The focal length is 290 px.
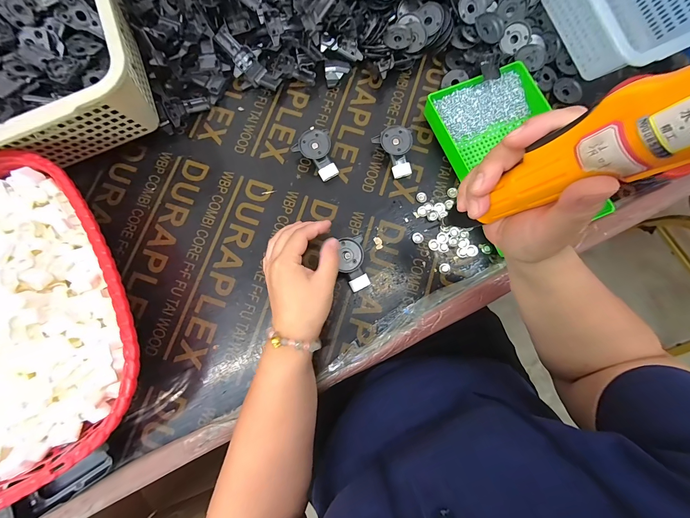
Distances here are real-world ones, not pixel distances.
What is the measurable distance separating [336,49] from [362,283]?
1.136 ft

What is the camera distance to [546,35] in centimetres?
44.7

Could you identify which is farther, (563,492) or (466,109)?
(466,109)

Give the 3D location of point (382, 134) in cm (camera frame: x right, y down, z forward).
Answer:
(5.2, -17.4, 40.8)

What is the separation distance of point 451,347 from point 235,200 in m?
0.42

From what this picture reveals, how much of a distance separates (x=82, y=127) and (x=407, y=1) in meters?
0.47

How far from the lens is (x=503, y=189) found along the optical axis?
21.7 cm

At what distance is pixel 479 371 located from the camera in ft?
1.38

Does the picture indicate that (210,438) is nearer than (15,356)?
No

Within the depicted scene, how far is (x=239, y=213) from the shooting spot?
0.41 m

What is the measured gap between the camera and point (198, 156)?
430mm

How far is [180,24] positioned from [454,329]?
630 millimetres

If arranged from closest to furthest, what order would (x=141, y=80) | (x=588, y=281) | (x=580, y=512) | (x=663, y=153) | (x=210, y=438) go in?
(x=663, y=153)
(x=580, y=512)
(x=588, y=281)
(x=210, y=438)
(x=141, y=80)

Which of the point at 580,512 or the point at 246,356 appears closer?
the point at 580,512

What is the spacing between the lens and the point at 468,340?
0.49 meters

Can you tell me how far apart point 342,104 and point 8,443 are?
0.55 m

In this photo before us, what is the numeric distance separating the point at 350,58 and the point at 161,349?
486 mm

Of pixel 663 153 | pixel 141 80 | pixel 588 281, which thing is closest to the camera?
pixel 663 153

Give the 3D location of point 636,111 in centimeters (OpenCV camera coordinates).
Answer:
(13.8, -7.0, 13.8)

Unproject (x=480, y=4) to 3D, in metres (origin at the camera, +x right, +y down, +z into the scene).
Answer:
(0.197, -0.370, 0.425)

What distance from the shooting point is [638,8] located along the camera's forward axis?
45.1 centimetres

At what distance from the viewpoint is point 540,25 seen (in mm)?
448

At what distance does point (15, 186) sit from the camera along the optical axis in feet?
1.10
